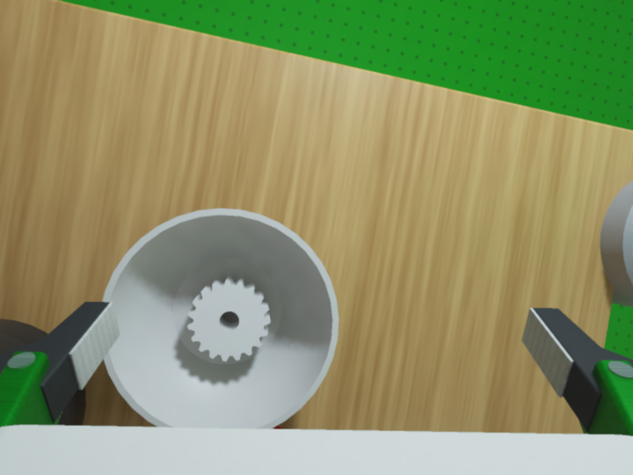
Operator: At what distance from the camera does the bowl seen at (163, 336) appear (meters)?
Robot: Around 0.227 m.
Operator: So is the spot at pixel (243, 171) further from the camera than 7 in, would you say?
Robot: Yes.
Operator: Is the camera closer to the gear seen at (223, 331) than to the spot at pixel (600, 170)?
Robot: Yes.
